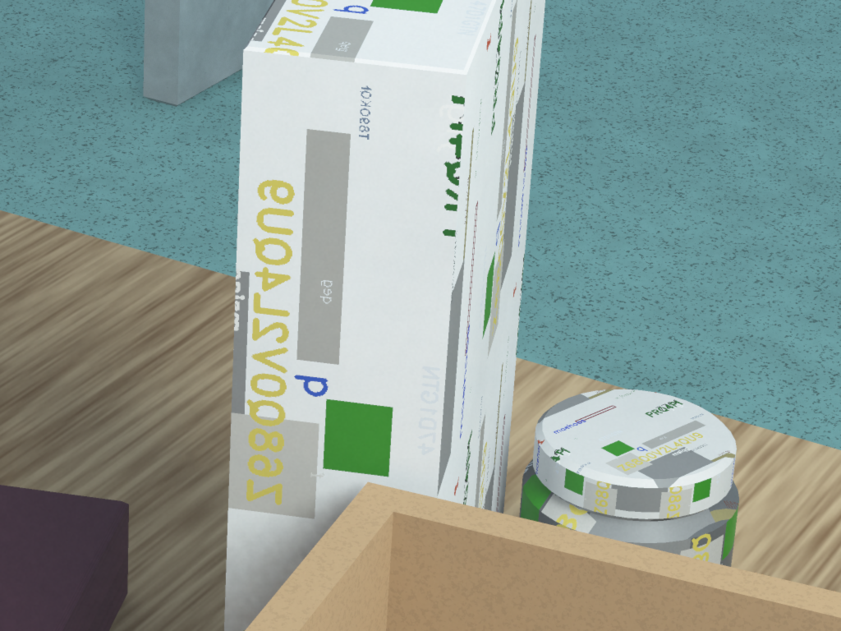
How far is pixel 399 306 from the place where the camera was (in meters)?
0.709

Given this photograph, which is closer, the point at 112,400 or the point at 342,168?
the point at 342,168

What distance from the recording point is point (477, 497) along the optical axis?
33.42 inches

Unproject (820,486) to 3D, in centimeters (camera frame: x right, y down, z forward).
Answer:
(15.3, 6.5, 109.1)

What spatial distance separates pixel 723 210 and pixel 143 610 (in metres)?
1.909

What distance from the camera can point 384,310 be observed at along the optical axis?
0.710 m

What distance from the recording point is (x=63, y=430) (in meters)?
1.096

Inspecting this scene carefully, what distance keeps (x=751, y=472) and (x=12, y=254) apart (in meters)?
0.344

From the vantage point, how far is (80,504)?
0.968 meters

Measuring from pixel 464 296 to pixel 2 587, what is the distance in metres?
0.248

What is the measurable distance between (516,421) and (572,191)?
1750 millimetres

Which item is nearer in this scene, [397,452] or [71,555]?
[397,452]

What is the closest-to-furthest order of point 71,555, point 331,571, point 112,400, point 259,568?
point 331,571
point 259,568
point 71,555
point 112,400

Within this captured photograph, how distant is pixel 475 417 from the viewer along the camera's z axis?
0.810 metres

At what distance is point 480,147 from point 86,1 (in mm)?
2591

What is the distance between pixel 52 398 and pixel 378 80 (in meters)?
0.463

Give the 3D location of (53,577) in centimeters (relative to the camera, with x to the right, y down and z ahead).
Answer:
(-11.8, 8.4, 92.4)

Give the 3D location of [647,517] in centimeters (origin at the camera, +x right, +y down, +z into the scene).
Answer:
(7.0, 6.2, 88.7)

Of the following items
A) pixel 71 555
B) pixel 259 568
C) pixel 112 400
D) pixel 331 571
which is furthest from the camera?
pixel 112 400

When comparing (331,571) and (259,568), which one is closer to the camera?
(331,571)

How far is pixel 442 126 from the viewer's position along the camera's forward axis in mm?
686

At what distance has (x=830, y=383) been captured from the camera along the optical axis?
2.511 metres

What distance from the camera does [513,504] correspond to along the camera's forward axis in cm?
106.5
